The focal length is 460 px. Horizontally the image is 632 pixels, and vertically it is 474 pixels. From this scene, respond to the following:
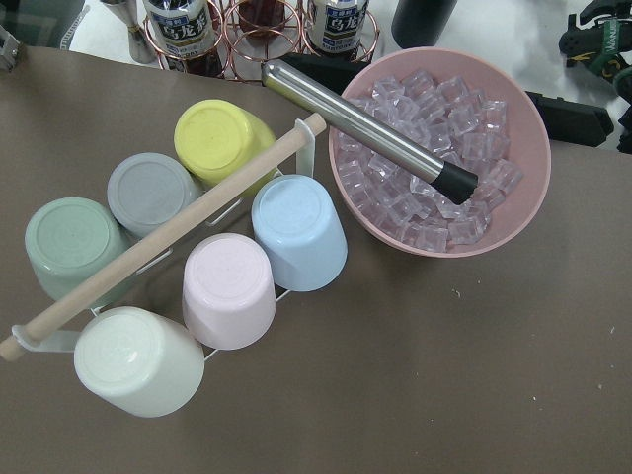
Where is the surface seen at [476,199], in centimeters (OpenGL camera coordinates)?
(15.5, 3.9, -44.6)

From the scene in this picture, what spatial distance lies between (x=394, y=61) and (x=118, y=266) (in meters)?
0.30

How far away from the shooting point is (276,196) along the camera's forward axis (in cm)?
31.9

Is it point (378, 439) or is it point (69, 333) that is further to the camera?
point (378, 439)

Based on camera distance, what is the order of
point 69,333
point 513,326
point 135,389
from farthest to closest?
1. point 513,326
2. point 69,333
3. point 135,389

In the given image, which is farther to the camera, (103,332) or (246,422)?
(246,422)

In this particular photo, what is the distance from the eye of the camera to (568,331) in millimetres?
470

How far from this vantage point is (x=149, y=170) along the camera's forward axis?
312 millimetres

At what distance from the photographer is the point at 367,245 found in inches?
18.73

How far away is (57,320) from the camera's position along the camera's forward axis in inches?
10.91

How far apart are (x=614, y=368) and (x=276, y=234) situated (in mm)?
389

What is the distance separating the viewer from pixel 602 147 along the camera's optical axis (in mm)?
629

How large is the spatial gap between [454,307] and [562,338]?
11.5 cm

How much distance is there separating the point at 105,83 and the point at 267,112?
0.579 feet

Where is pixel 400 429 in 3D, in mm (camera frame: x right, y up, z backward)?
(80, -181, -438)

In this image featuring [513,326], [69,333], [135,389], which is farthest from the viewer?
[513,326]

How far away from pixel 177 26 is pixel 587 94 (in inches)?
22.02

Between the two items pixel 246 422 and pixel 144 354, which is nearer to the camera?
pixel 144 354

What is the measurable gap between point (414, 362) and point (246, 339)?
0.616ft

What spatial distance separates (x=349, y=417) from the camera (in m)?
0.44

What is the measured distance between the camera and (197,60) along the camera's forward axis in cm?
51.0

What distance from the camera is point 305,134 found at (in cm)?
31.2

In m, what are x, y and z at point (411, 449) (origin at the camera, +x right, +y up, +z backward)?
(0.090, -0.199, -0.435)
